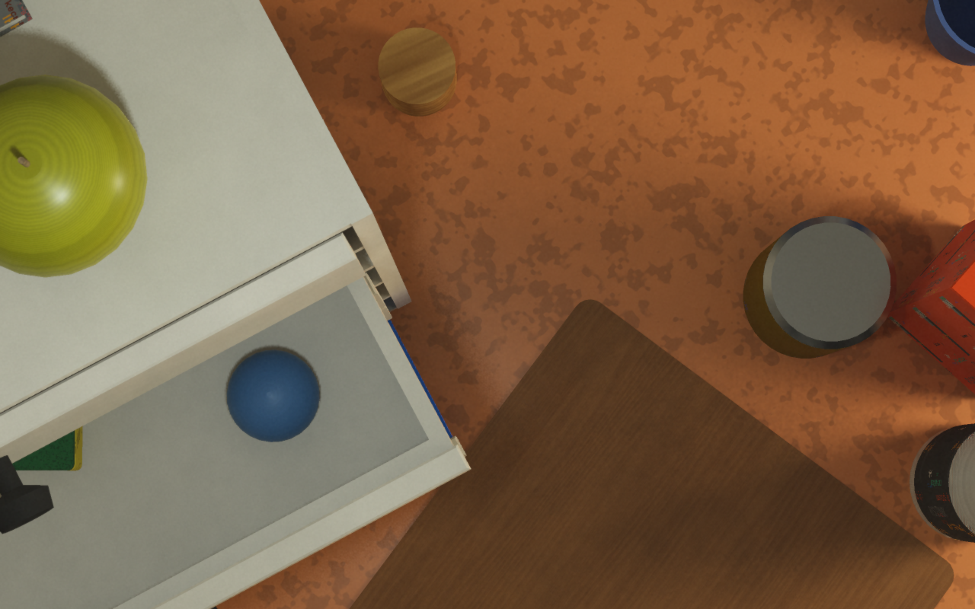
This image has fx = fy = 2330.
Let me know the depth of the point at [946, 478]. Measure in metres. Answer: 1.27
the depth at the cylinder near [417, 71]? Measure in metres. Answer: 1.36
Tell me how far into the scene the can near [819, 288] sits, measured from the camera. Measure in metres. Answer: 1.28
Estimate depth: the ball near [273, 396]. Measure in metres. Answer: 1.06
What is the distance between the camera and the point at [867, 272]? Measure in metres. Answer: 1.28
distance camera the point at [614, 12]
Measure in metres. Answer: 1.41
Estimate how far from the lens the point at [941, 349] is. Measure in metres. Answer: 1.35
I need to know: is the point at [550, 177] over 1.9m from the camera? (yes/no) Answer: no
